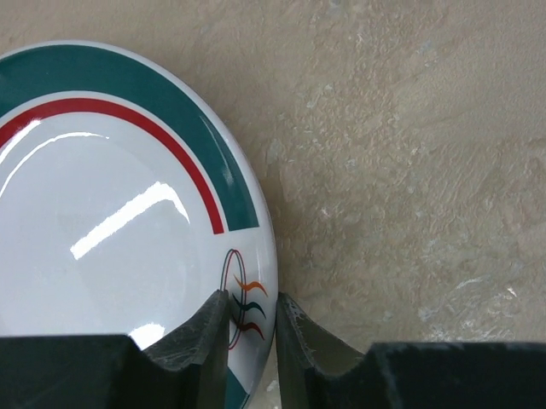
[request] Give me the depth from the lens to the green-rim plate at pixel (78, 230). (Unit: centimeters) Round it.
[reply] Approx. 18cm
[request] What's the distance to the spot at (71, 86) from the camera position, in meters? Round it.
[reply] Approx. 0.16m
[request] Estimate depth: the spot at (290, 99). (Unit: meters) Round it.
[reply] Approx. 0.17m
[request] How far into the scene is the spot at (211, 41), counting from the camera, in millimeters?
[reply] Approx. 180mm
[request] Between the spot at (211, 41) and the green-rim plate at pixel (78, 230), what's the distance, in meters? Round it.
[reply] Approx. 0.11m
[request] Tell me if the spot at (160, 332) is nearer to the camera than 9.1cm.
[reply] Nope
